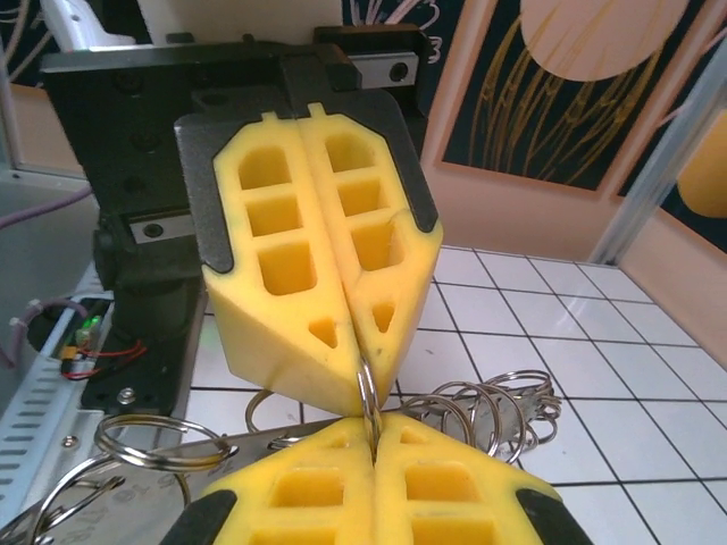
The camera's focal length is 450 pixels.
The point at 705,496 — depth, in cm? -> Its depth is about 43.3 cm.
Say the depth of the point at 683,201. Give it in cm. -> It's 75.8 cm away.
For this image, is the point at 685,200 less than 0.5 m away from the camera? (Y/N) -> N
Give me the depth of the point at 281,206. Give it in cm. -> 9.4 cm, roughly.
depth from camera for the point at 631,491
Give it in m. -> About 0.418 m.
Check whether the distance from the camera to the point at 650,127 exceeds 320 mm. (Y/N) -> Y
